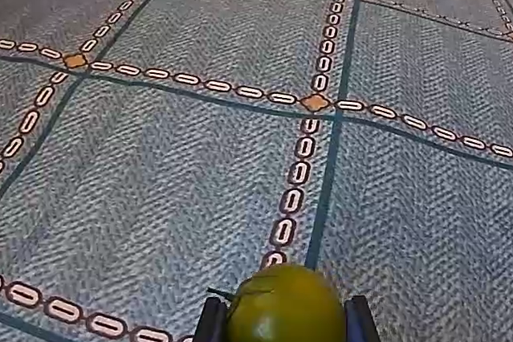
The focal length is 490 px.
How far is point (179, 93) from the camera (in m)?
0.23
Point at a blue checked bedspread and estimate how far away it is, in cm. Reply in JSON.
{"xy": [172, 106], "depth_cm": 21.9}
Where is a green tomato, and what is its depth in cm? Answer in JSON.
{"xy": [283, 316], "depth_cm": 10.8}
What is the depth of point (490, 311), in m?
0.16
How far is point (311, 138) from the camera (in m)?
0.21
